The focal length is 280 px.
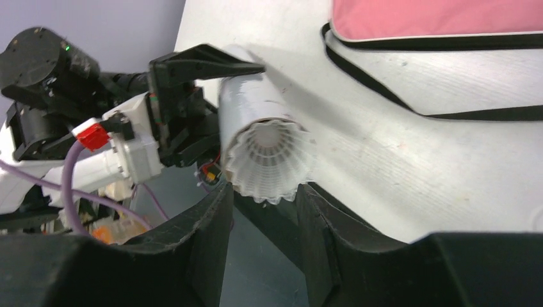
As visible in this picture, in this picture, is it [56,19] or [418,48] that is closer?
[418,48]

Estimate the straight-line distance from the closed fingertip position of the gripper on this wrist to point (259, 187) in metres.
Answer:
0.06

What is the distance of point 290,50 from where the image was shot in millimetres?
479

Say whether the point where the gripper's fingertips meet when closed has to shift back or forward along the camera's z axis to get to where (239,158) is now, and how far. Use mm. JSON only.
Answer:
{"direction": "forward", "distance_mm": 57}

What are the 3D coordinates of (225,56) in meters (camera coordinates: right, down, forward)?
(-0.050, -0.110, 0.316)

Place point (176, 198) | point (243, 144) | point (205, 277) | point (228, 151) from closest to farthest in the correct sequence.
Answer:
point (205, 277), point (228, 151), point (243, 144), point (176, 198)

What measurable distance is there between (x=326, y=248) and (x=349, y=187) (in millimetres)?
378

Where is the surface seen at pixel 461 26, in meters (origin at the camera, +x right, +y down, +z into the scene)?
(0.221, -0.145, 0.315)

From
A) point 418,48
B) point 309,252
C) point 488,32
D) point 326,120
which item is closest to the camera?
point 309,252

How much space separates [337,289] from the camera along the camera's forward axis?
6.2 cm

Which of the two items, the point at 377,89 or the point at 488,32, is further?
the point at 377,89

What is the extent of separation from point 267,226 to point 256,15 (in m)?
0.41

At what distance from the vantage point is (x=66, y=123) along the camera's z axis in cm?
30.3

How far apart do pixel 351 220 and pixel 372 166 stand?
0.34 metres

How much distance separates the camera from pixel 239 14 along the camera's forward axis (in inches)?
21.52

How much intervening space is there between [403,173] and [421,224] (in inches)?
2.82

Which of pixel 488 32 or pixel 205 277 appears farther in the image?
pixel 488 32

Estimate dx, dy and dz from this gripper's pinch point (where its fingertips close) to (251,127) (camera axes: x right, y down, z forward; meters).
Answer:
(-0.009, -0.035, 0.040)

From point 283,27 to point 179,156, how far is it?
0.32 m

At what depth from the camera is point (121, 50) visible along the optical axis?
2.137ft

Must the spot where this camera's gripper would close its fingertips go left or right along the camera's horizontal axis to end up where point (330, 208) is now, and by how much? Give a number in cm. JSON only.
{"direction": "right", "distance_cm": 2.6}

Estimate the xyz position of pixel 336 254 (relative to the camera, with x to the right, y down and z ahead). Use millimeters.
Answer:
(15, 23, 63)

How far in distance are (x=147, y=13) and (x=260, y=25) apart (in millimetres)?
308

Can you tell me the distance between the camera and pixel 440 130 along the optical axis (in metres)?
0.35

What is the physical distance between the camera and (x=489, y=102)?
1.030 feet

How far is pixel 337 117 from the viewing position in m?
0.43

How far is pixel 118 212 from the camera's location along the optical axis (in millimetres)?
999
